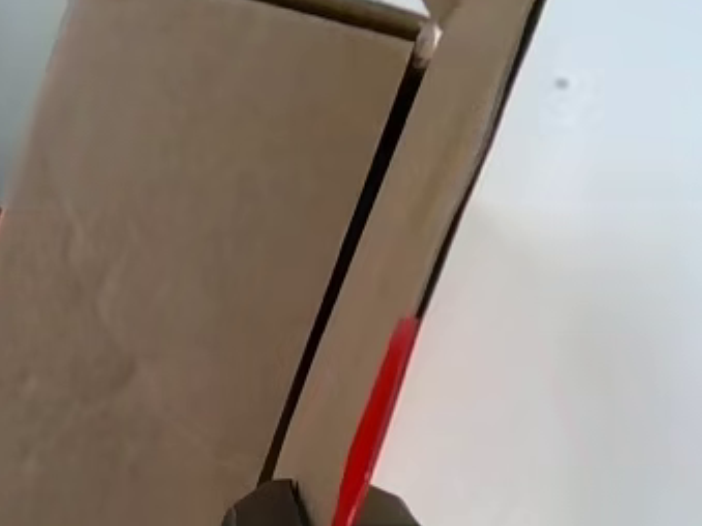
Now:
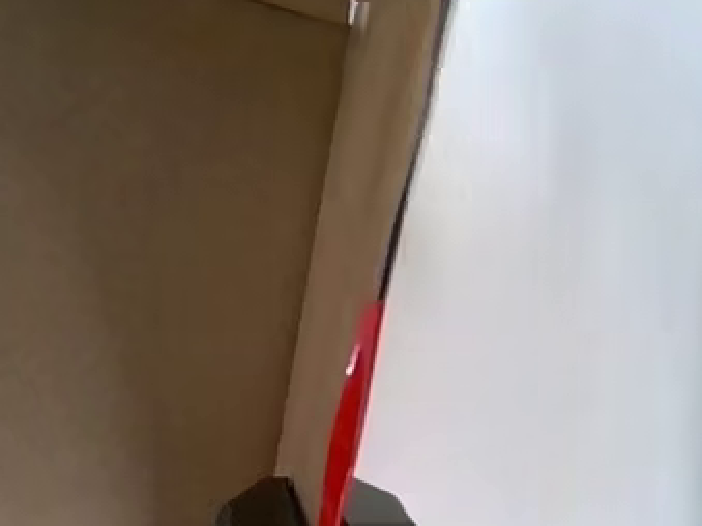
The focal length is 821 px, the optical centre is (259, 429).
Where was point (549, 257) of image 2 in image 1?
out of view
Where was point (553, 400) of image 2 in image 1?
out of view
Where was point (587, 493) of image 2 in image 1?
out of view
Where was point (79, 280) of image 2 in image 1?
out of view
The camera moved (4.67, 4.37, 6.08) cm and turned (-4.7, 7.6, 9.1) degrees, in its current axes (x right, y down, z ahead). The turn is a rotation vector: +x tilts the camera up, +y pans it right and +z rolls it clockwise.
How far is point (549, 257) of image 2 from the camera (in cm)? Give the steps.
In image 1: out of view, so can't triangulate
Estimated depth ≈ 15.5 cm
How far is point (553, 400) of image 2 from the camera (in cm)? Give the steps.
In image 1: out of view, so can't triangulate
Estimated depth ≈ 15.6 cm
